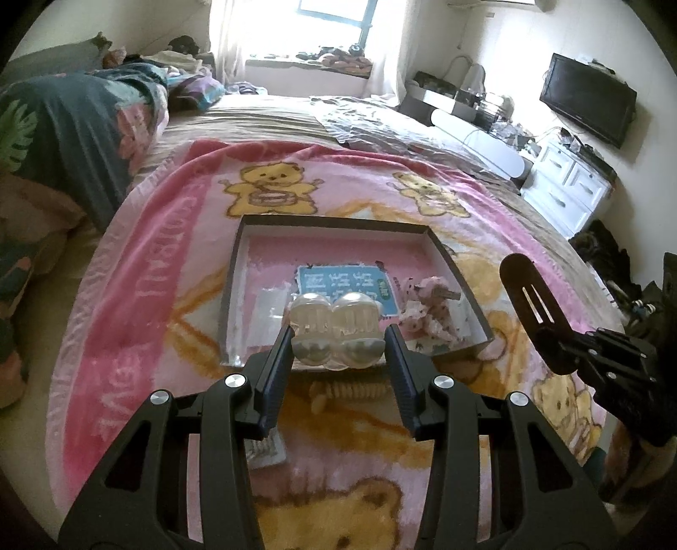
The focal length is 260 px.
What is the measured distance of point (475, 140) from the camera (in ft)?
5.433

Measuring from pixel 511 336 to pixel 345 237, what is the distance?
30.4 cm

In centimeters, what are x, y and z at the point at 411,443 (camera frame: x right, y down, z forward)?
(6.9, 16.5, 20.1)

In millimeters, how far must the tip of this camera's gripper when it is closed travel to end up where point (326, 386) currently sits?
122

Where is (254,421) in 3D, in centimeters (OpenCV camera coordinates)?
(-2.4, 4.3, 6.2)

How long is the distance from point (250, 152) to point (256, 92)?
6.413 ft

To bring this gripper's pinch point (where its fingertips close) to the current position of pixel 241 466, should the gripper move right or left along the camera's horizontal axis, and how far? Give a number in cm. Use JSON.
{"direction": "left", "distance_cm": 2.3}

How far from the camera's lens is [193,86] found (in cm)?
82.8

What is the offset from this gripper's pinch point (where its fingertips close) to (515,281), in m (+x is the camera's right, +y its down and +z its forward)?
(0.136, -0.025, 0.036)

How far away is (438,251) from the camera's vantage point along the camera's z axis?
15.46 inches

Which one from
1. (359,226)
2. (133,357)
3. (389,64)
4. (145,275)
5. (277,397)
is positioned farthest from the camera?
(389,64)

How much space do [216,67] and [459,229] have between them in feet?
8.027

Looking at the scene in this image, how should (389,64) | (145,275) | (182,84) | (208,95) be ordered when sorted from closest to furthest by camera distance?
1. (145,275)
2. (182,84)
3. (208,95)
4. (389,64)

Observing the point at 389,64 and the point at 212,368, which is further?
the point at 389,64

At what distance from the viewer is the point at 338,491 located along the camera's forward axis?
0.160 m

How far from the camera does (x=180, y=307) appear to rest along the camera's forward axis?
0.264 meters

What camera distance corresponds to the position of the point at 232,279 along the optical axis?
279mm

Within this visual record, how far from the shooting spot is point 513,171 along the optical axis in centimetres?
141.3

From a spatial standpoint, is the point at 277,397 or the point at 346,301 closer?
the point at 277,397

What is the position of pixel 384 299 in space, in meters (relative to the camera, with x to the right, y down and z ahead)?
(0.059, 0.038, 0.328)

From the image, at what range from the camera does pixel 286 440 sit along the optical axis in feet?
0.620

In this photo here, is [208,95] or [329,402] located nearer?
[329,402]

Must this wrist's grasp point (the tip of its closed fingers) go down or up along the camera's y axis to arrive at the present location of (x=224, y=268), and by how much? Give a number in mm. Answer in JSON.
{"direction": "up", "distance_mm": 37}

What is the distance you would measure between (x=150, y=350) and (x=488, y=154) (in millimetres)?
2123

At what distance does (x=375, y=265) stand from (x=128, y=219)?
40.0cm

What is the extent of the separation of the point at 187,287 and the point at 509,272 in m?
0.340

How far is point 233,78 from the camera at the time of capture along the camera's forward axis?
1.814 m
